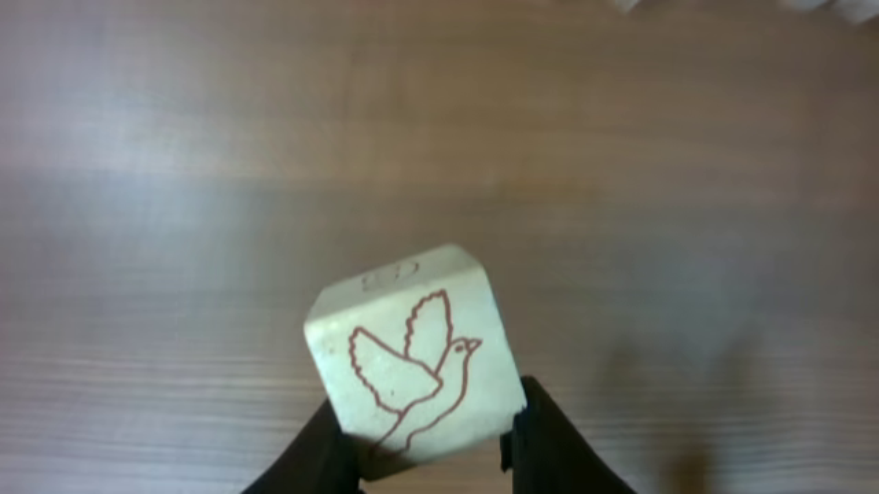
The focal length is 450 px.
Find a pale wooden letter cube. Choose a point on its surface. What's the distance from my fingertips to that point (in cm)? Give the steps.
Where the fingertips would meet: at (435, 405), depth ≈ 9.5 cm
Pale wooden letter cube: at (404, 327), depth ≈ 6.9 cm
Ahead = object depth - fingertip depth = 6.9 - 9.5 = -2.6 cm
Right of the fingertips ≈ -0.5 cm
Down from the fingertips ≈ -2.1 cm
Straight-line distance = sqrt(ahead^2 + right^2 + down^2) = sqrt((-2.6)^2 + (-0.5)^2 + (-2.1)^2) = 3.4 cm
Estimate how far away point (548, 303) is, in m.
0.333
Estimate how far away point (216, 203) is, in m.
0.302
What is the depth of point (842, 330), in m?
0.365
